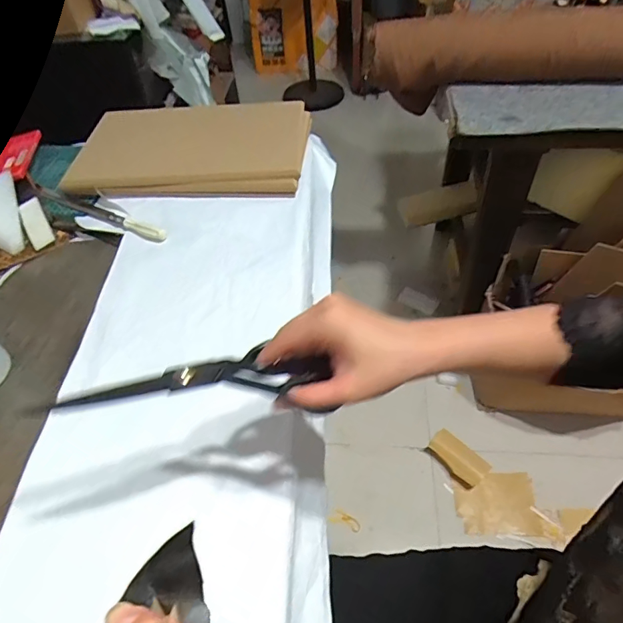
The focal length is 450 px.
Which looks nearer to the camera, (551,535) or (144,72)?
(551,535)

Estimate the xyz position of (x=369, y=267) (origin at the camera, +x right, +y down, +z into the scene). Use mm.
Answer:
(208, -160, 1624)

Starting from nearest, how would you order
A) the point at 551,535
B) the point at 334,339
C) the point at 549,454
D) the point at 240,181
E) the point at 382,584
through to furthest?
the point at 334,339
the point at 382,584
the point at 240,181
the point at 551,535
the point at 549,454

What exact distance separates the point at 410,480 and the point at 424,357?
2.833ft

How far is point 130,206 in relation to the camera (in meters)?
0.73

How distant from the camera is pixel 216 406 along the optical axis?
1.533ft

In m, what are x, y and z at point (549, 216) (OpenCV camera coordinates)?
(0.565, -0.227, 1.071)

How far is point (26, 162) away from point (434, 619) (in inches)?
36.58

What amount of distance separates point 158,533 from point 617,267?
1.05m

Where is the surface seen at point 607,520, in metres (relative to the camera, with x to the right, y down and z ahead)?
(0.176, 0.125, 0.269)

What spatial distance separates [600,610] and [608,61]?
3.440 feet

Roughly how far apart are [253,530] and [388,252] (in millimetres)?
1408

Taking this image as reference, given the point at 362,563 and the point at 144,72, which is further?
the point at 144,72

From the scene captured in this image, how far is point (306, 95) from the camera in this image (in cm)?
260.5

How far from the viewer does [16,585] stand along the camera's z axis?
1.256 feet

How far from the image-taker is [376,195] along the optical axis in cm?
183.0

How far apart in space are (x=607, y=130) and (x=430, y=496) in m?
0.85

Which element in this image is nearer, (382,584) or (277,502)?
(277,502)

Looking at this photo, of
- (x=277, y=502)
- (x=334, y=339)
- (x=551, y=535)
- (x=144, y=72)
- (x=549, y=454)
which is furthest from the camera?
(x=144, y=72)

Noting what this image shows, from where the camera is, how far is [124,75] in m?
1.29

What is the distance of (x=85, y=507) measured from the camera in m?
0.43

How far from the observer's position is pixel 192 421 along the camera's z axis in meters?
0.46

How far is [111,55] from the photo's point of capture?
1253mm
